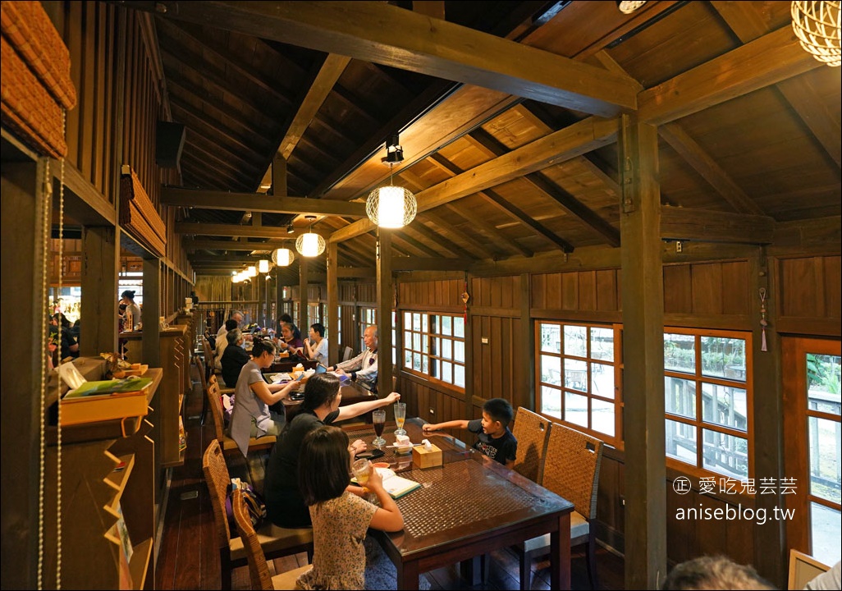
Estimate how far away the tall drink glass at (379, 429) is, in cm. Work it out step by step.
Opposite edges: (379, 408), (379, 449)
Real size: about 25.7 cm
Size in pixels = 449 - 408 = 41 px
Focal length: about 430 px
Depth = focal length * real size / size in pixels = 430 * 25.7 / 41 = 269.5 cm
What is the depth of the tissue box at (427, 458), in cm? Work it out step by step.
Opposite edges: (412, 457), (442, 457)
Real size: about 18.1 cm
Size in pixels = 442 - 412 = 30 px
Depth = focal length * real size / size in pixels = 430 * 18.1 / 30 = 259.4 cm
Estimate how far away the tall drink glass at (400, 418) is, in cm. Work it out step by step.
Opposite edges: (399, 401), (399, 435)
Real size: about 22.4 cm
Size in pixels = 435 - 401 = 34 px
Depth = focal length * real size / size in pixels = 430 * 22.4 / 34 = 283.3 cm
